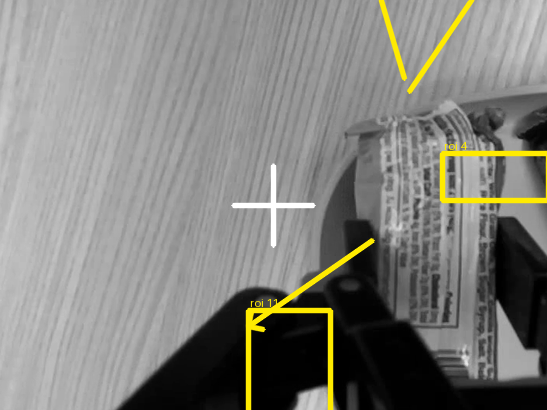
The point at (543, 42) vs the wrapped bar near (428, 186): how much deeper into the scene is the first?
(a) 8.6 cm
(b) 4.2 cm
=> (a) 8.6 cm
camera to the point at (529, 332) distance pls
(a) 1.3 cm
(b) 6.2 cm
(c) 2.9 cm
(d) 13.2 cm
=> (d) 13.2 cm
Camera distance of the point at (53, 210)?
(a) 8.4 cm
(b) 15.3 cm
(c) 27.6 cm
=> (c) 27.6 cm
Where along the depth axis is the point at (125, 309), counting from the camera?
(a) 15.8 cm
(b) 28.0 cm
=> (b) 28.0 cm
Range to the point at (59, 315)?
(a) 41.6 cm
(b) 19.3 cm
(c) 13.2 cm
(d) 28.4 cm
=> (d) 28.4 cm
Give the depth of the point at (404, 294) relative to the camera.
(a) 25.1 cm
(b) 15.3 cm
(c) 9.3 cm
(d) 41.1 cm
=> (b) 15.3 cm
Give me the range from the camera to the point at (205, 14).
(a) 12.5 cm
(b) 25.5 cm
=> (b) 25.5 cm
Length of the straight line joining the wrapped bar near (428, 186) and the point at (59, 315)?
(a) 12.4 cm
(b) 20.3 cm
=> (b) 20.3 cm
